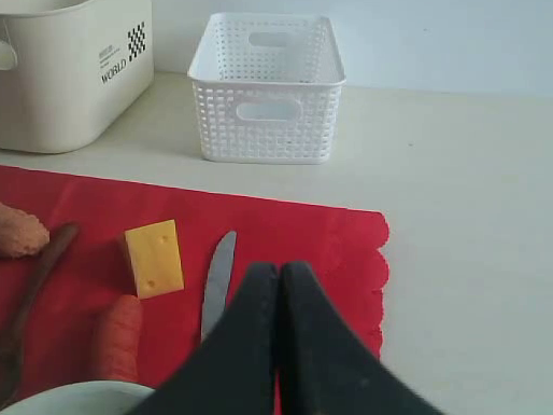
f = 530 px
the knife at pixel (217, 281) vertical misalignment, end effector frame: 5.5in down.
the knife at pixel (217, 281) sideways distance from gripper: 1.6in left.
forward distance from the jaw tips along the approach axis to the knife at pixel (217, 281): 8.6in.
